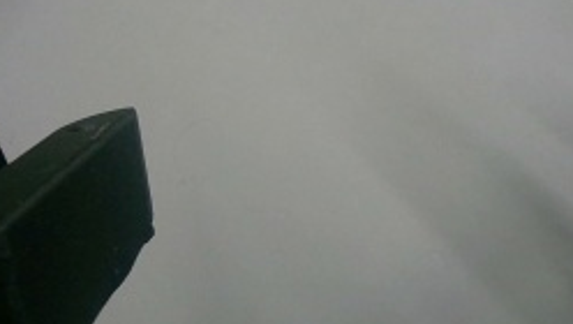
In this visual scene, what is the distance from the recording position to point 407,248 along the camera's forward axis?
0.139m

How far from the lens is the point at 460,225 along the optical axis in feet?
0.439

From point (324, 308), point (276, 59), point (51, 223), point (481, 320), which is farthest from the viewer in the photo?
point (276, 59)

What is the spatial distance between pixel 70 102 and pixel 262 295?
0.128 meters

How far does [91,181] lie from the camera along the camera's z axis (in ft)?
0.251

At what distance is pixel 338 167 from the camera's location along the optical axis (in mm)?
157

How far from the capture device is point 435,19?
6.21 inches

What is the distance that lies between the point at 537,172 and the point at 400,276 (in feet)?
0.153

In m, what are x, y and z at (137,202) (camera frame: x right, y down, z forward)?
(-0.024, 0.007, 0.088)

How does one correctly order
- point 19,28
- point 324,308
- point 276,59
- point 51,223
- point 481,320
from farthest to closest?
1. point 19,28
2. point 276,59
3. point 324,308
4. point 481,320
5. point 51,223

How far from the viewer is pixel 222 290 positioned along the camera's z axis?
0.162m

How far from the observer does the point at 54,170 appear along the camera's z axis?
2.82 inches

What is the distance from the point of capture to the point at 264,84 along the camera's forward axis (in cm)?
18.1

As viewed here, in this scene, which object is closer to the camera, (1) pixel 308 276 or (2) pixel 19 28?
(1) pixel 308 276

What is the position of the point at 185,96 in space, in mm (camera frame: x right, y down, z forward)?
(-37, -25, 196)

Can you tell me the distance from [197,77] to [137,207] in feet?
0.382

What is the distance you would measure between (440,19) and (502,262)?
0.079 meters

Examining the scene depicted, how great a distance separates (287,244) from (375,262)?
29mm

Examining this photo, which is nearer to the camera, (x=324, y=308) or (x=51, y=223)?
(x=51, y=223)

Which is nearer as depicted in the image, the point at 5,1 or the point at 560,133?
the point at 560,133

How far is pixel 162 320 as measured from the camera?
0.169m

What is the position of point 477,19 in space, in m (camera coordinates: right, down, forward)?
(0.060, -0.045, 0.151)
